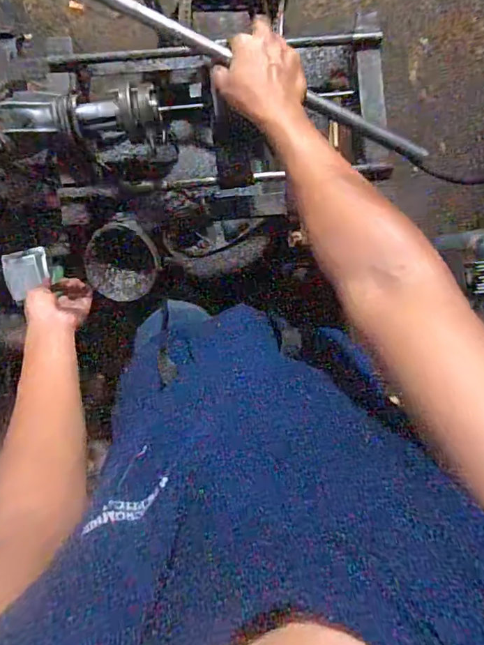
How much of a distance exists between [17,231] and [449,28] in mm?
1500

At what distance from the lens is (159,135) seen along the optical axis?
692mm

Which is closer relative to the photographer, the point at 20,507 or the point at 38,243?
the point at 20,507

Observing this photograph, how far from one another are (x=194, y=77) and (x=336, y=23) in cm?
108.1

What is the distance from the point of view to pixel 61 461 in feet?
1.552

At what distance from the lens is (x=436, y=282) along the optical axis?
33.0 cm

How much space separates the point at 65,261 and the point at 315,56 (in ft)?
1.808

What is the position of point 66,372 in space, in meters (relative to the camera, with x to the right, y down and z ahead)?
(-0.201, 0.049, 0.536)

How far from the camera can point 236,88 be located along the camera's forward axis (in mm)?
444

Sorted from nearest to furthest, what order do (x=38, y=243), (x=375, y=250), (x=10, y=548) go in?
(x=375, y=250) → (x=10, y=548) → (x=38, y=243)

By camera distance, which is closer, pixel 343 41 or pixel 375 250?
pixel 375 250

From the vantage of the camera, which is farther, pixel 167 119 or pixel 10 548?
pixel 167 119

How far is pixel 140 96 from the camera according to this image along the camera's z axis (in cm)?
64.1

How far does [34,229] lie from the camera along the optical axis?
742 millimetres

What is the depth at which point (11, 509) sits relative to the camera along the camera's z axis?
42.8 centimetres

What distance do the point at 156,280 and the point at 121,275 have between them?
0.059 metres

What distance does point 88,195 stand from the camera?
2.358ft

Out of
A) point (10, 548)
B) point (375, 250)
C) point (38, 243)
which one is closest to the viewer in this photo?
point (375, 250)

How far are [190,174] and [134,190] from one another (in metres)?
0.096

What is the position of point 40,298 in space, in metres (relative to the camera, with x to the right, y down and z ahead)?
(-0.260, -0.039, 0.589)

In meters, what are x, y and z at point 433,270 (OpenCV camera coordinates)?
(0.141, -0.043, 0.335)

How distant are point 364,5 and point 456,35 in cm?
32.9

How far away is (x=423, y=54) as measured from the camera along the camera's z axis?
4.716 ft
